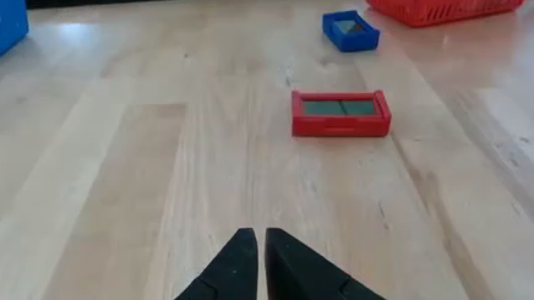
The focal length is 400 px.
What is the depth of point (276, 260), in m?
0.088
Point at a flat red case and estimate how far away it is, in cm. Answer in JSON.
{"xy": [339, 113], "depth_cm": 25.9}
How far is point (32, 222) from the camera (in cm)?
22.1
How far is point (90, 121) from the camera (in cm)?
30.1
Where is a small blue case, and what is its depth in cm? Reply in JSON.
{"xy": [350, 28], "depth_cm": 37.4}
